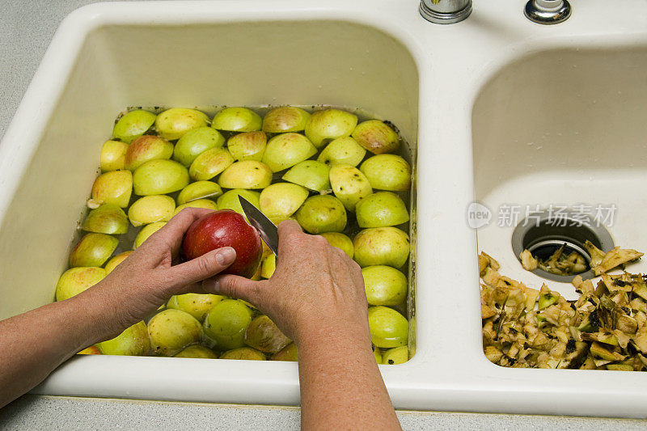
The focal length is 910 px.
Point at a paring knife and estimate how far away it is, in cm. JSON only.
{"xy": [261, 224], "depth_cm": 84.3}
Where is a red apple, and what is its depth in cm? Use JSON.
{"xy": [225, 237], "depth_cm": 82.0}
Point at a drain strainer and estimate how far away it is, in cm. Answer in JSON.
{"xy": [557, 237], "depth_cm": 102.7}
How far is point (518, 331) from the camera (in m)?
0.85
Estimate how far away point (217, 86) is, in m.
1.09
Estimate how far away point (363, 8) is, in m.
0.99
